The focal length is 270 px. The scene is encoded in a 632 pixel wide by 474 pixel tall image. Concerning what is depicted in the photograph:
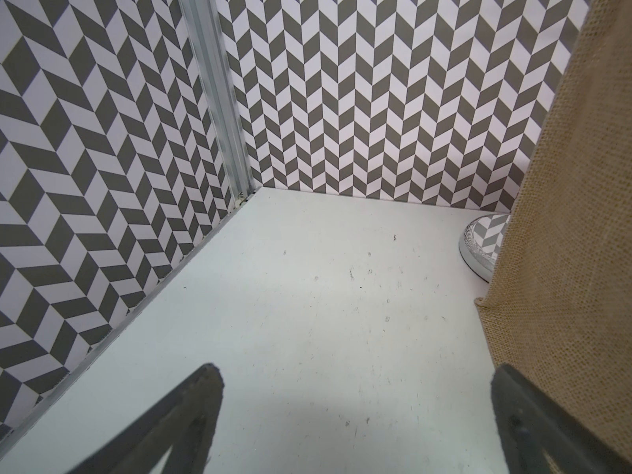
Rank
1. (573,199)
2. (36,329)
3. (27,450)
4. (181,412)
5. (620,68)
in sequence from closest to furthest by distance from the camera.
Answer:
1. (181,412)
2. (620,68)
3. (573,199)
4. (27,450)
5. (36,329)

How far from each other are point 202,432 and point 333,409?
0.508 ft

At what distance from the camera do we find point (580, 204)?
15.3 cm

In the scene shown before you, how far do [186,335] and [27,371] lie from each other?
137 millimetres

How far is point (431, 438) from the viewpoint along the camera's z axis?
191 mm

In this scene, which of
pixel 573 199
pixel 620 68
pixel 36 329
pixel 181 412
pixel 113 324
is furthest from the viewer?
pixel 113 324

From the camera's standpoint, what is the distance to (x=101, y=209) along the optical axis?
1.047 ft

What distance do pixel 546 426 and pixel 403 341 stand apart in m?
0.208

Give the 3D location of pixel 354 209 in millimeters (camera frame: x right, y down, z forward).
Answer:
(78, -49, 504)

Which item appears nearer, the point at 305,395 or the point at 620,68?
the point at 620,68

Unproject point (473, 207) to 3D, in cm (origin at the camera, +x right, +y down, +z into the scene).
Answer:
(31.1, -5.4, 49.8)

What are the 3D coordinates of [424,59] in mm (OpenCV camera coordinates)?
(165, -250, 394)

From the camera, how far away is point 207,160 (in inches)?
18.94

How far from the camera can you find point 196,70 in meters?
0.435

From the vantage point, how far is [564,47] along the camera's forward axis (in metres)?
0.344

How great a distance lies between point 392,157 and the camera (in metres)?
0.485

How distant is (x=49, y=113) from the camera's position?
0.879 feet

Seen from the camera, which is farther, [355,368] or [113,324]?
[113,324]

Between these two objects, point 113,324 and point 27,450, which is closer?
point 27,450

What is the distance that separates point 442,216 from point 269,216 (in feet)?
1.048

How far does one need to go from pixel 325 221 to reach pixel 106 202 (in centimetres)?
29.4

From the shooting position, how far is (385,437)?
19.3 centimetres

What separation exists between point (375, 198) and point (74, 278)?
18.16 inches
